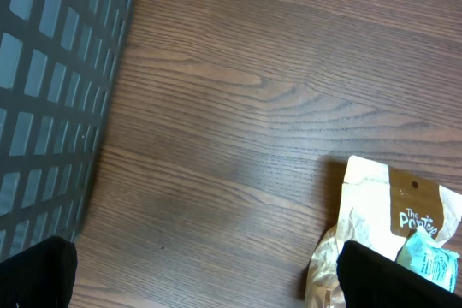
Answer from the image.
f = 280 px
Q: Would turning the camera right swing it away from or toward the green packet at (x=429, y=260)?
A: toward
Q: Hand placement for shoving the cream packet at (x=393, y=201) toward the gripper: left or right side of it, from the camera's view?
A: right
